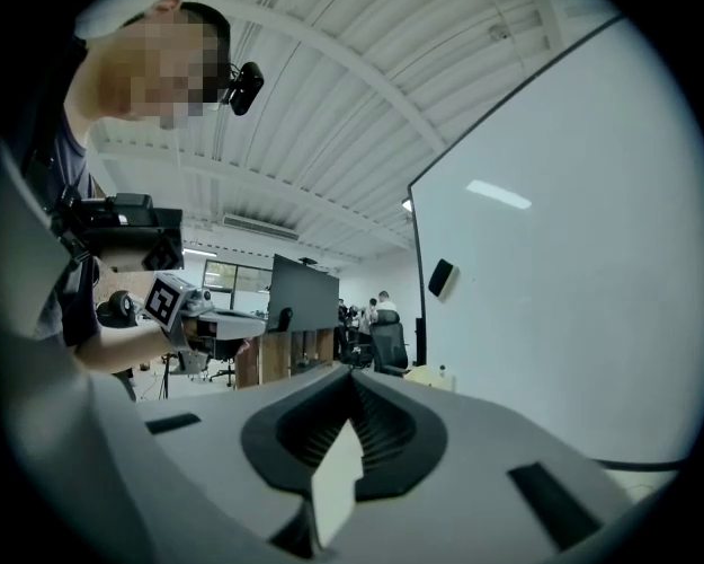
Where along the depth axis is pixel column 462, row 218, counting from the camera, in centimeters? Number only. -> 43.7
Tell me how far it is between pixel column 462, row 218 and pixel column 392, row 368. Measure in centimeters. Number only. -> 131.2
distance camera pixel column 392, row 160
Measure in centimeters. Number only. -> 177.1
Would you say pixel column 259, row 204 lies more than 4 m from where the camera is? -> no
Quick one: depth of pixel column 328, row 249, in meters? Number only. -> 4.452
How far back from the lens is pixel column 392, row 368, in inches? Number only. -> 53.4
